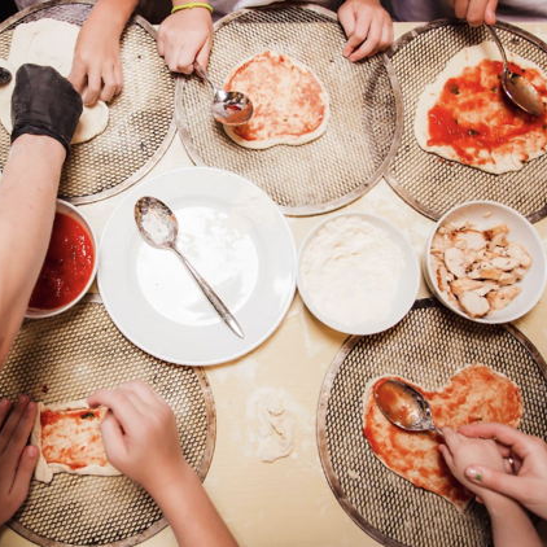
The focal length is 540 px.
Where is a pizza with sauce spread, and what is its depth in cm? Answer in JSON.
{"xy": [447, 412], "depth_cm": 63.0}
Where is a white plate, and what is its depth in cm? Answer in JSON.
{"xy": [217, 253], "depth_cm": 66.0}
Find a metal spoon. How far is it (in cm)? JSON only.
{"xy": [167, 239], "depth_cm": 63.8}
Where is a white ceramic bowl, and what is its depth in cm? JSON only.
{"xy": [515, 235], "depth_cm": 63.9}
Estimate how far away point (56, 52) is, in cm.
69.1
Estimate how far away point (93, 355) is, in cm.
63.5
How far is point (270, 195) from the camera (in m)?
0.675
